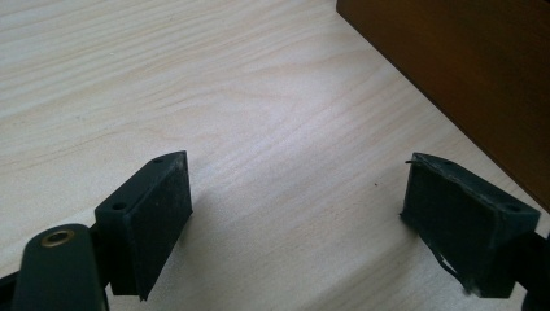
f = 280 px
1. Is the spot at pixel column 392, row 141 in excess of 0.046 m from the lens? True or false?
True.
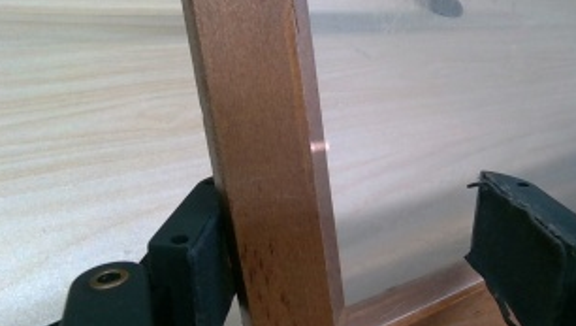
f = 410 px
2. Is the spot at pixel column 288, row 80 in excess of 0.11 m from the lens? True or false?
False.
